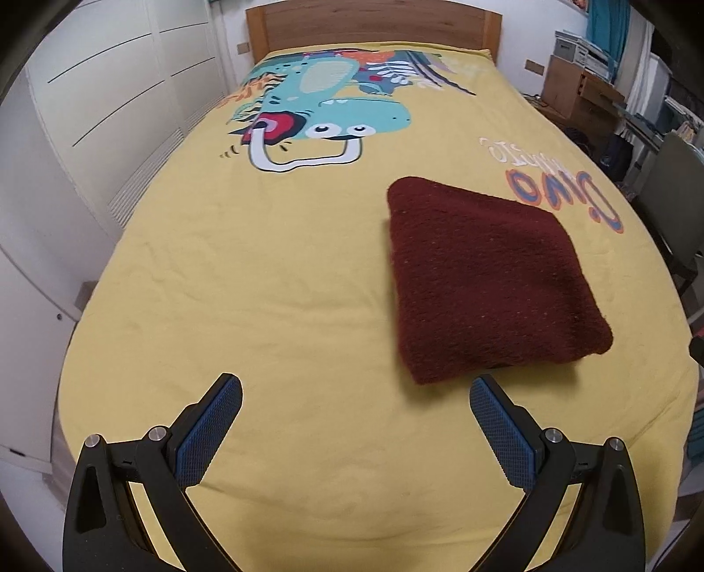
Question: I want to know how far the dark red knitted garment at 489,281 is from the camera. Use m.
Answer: Its depth is about 0.238 m.

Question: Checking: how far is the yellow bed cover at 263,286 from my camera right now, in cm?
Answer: Close to 32.4 cm.

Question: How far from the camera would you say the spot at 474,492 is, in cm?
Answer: Roughly 19.6 cm from the viewpoint.

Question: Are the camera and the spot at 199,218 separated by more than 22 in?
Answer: No.

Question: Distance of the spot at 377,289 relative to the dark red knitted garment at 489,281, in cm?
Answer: Around 12.8 cm.

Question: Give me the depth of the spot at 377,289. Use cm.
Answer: 31.4 cm, roughly.

